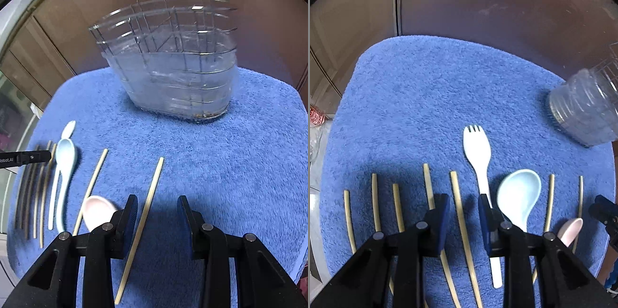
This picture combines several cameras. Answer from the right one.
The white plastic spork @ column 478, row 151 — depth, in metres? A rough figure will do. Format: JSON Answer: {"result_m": 0.15}
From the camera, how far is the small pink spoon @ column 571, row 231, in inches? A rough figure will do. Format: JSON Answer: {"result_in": 5}
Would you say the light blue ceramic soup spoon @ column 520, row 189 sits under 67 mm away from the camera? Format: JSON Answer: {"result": false}
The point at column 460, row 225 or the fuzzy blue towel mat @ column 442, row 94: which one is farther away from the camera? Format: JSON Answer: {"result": "fuzzy blue towel mat @ column 442, row 94"}
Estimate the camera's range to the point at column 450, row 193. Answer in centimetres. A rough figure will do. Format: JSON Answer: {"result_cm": 14}
